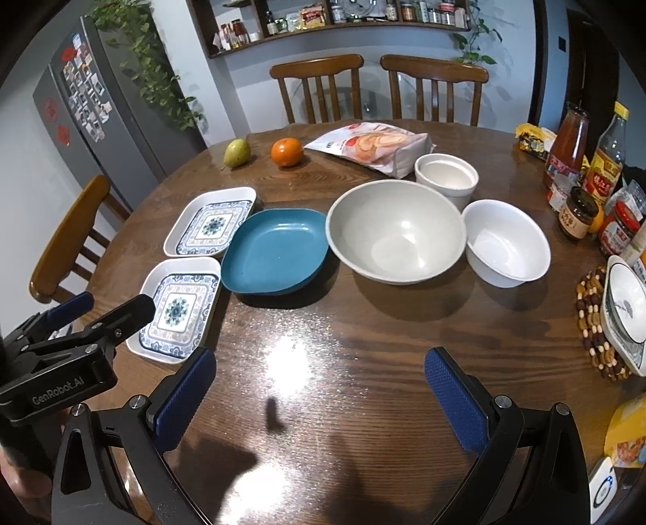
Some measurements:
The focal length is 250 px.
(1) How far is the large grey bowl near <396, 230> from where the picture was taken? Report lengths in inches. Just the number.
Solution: 11.2
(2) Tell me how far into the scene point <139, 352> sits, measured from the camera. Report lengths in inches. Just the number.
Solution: 10.4
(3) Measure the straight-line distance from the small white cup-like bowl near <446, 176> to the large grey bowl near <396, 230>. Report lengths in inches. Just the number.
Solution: 4.6
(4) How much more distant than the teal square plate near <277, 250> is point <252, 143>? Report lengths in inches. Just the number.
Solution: 9.6
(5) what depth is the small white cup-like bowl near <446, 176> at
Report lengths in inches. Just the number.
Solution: 11.4
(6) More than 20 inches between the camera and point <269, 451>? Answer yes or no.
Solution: No
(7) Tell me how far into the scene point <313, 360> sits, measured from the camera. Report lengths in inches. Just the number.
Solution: 9.0
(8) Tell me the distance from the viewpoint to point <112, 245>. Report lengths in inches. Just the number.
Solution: 17.7
